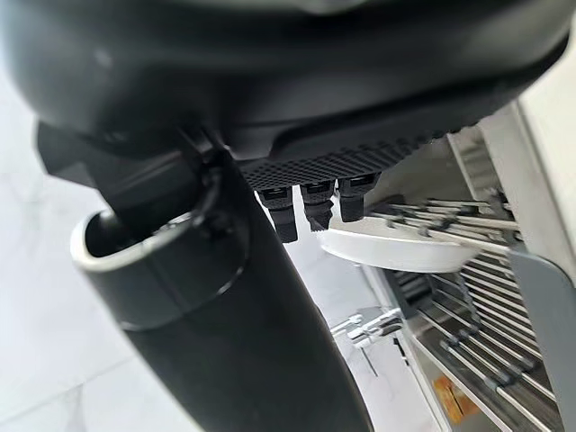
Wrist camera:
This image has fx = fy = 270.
Between the point at 310,377 and the point at 22,202, the one lying at greater depth is the point at 22,202.
The segment joining the point at 358,298 and the point at 555,76 has a length of 57.0 cm.
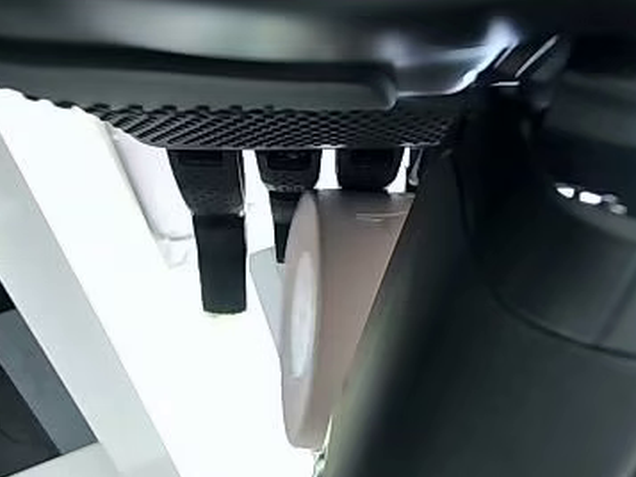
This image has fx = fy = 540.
Between the point at 45,321 and the point at 506,289, the one lying at greater depth is the point at 45,321.
The segment joining the point at 433,399 and the point at 546,445 has a length of 1.4 cm.
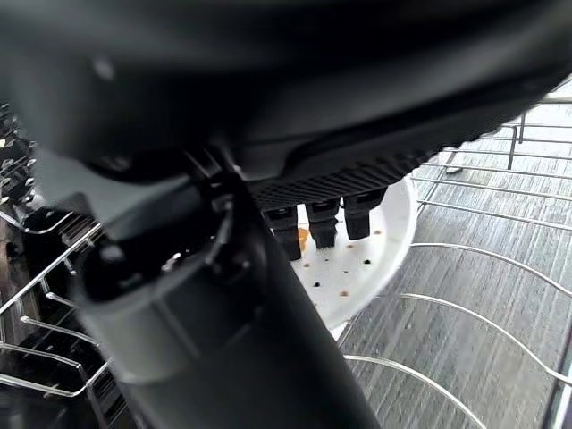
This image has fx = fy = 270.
The segment joining the point at 79,76 and the point at 214,151 has a length of 2.5 cm.
